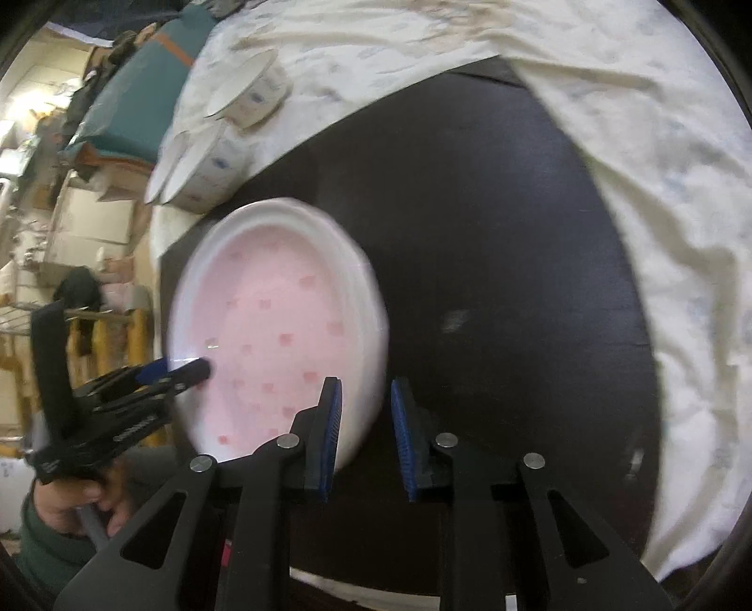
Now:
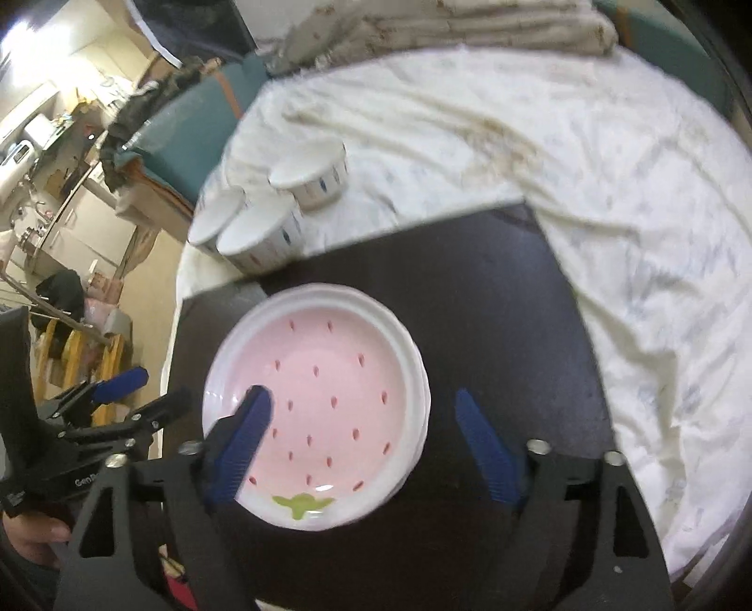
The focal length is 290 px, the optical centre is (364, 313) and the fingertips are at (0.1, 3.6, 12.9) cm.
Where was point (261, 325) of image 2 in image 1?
[208, 264]
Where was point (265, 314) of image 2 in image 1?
[210, 251]
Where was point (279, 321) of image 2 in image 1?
[223, 255]
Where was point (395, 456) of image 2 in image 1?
[352, 403]
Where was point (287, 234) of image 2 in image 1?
[223, 160]
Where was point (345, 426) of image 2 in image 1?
[300, 368]
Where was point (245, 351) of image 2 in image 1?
[200, 297]
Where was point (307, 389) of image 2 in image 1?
[260, 328]
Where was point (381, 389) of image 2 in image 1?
[333, 317]
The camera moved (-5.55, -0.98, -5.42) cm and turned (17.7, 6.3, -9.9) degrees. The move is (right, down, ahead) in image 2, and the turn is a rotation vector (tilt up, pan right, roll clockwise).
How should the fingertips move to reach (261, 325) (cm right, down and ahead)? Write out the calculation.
Match in image 1: (208, 264)
Lens distortion: too large to triangulate
Estimated depth ≈ 25.9 cm
Right of the camera ≈ -9.6 cm
Down from the camera ≈ 1.2 cm
Offset = (right, down, depth) - fingertips = (-9.6, 1.2, 25.9) - (0.1, 3.6, 12.9) = (-9.7, -2.4, 13.0) cm
Between the fingers? no
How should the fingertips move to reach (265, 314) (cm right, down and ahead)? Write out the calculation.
Match in image 1: (210, 251)
Lens distortion: too large to triangulate
Estimated depth ≈ 25.9 cm
Right of the camera ≈ -9.2 cm
Down from the camera ≈ 0.1 cm
Offset = (right, down, depth) - fingertips = (-9.2, 0.1, 25.9) - (0.1, 3.6, 12.9) = (-9.3, -3.5, 13.0) cm
Between the fingers? no
